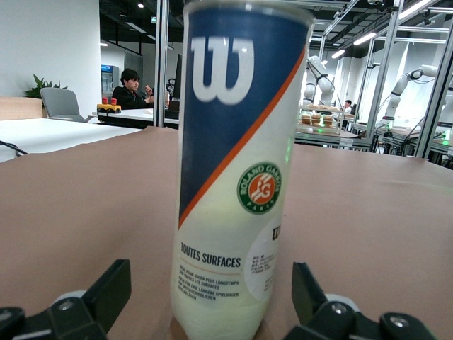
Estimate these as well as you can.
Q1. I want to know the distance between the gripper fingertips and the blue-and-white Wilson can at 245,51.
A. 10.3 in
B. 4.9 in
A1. B. 4.9 in

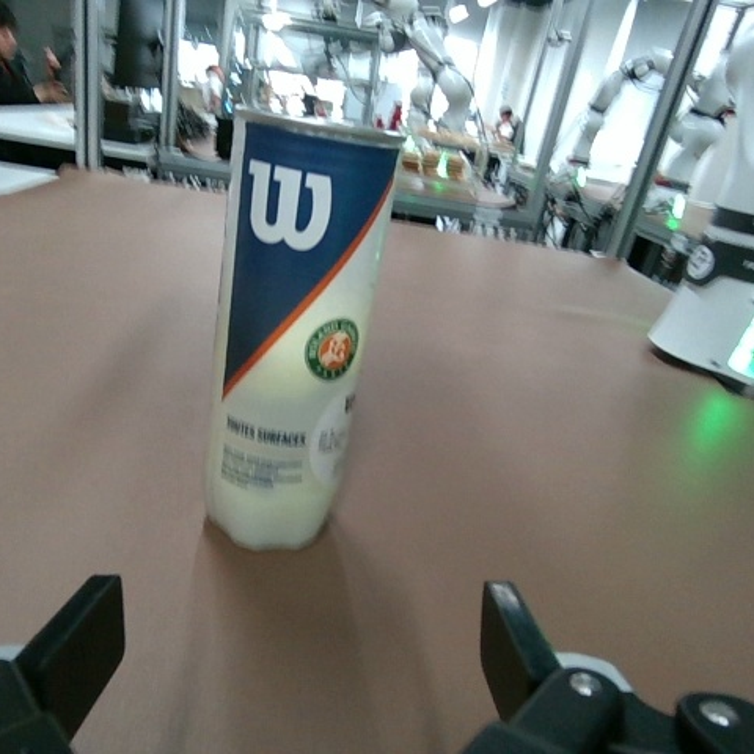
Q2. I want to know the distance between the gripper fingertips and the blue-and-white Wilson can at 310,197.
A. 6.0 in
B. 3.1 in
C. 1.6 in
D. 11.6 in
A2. A. 6.0 in

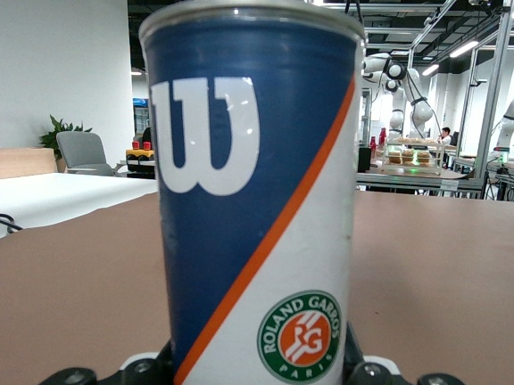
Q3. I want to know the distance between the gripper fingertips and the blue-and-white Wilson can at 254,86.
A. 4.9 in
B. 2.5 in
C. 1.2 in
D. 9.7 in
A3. A. 4.9 in

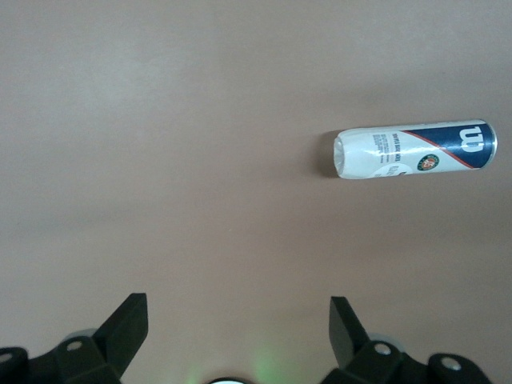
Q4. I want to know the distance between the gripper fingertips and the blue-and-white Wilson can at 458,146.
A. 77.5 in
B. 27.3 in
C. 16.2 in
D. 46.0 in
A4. C. 16.2 in

